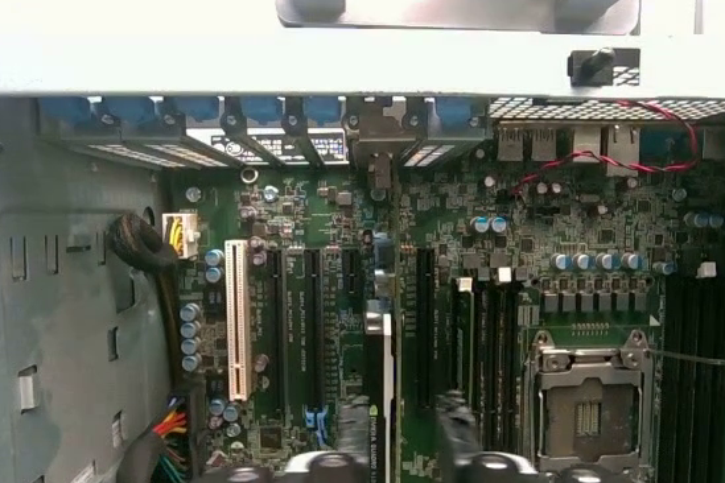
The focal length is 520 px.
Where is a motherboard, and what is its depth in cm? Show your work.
Position in the image: (502, 279)
Edge pixels: (183, 363), (665, 333)
Size in the image = sqrt((665 - 183)^2 + (363 - 333)^2) = 483 px
Actual size ≈ 27.2 cm
Depth = focal length * actual size / size in the image = 520 * 27.2 / 483 = 29.3 cm
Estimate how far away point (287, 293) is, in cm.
28.6
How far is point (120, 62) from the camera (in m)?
0.132
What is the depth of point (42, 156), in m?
0.176
